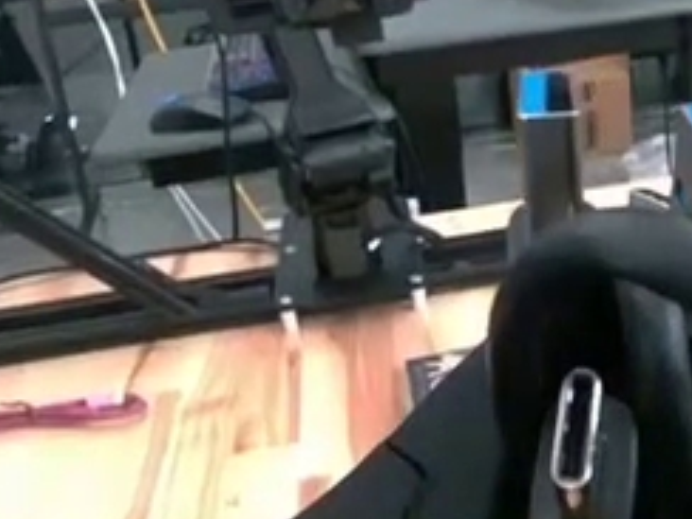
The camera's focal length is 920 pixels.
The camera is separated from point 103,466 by sixty-three centimetres.
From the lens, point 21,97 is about three hundred seventy-seven centimetres away.
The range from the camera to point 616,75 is two hundred ninety-five centimetres.
